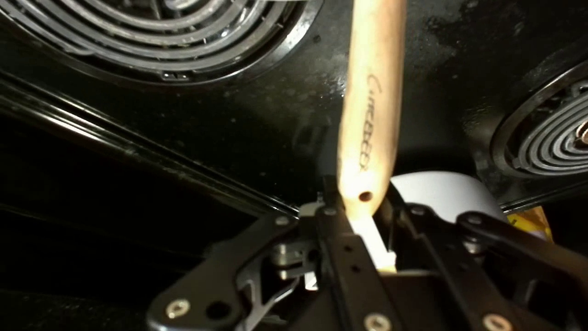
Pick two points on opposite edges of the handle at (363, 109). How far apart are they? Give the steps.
True size ≈ 2.3 cm
Edge pixels: (343, 107), (399, 113)
Size in pixels = √((399 − 343)² + (113 − 107)²) = 56 px
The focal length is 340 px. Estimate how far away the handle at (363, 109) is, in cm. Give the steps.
Distance from the camera = focal length × true size ÷ size in pixels = 340 × 2.3 ÷ 56 = 14.0 cm
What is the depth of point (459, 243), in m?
0.101
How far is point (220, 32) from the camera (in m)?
0.234
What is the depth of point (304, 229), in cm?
12.6
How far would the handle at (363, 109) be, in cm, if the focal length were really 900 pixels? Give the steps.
Distance from the camera = focal length × true size ÷ size in pixels = 900 × 2.3 ÷ 56 = 37.0 cm
